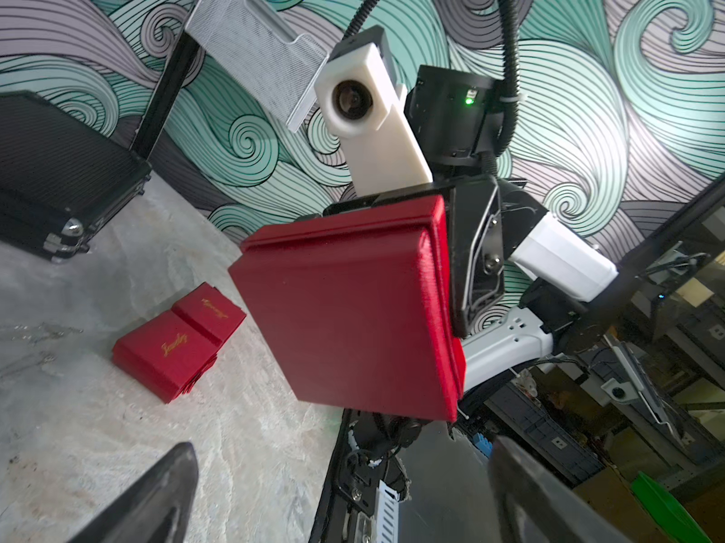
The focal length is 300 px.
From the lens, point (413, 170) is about 0.186 metres away.
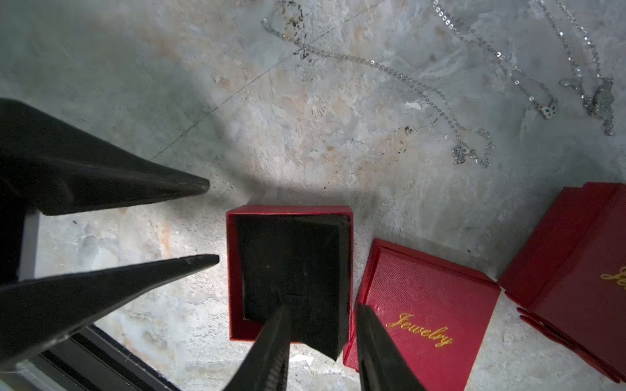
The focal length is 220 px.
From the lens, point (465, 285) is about 0.147 metres away.
